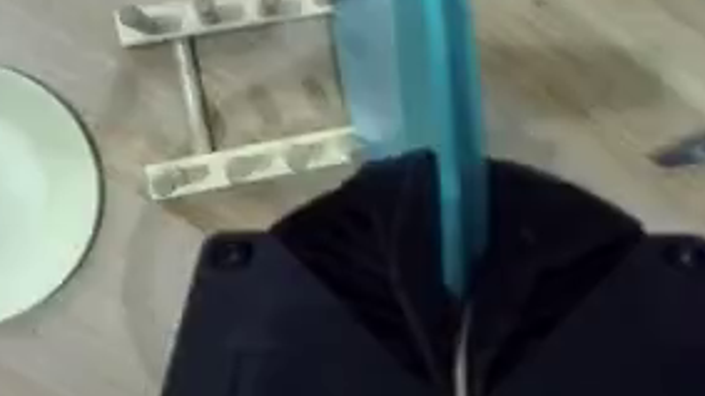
Please report the distance between the lens and the point at x=155, y=312. Roughly is fine. 43 cm
How far do you reckon the point at x=73, y=392 is from the dish rack at x=235, y=95? Roughly is fine. 15 cm
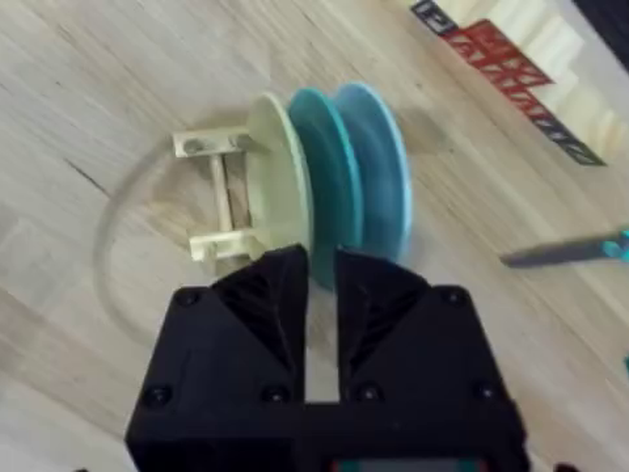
Please report the distance between the lens and the point at x=93, y=84. Roughly is fine. 29 cm
How far do you reckon the dish rack at x=218, y=197 is from the paler sky-blue plate at x=380, y=172? Roughly is fine. 12 cm
